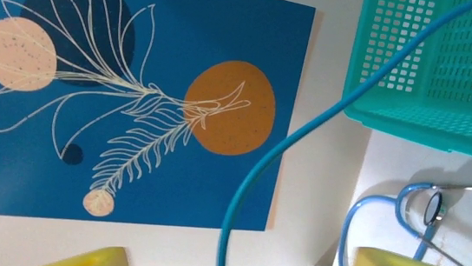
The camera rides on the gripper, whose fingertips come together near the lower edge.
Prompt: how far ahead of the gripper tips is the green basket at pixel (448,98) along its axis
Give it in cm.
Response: Still 34.9 cm.

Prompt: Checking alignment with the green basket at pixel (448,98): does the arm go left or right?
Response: The answer is right.

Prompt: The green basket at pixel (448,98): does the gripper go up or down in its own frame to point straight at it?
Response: It's down.

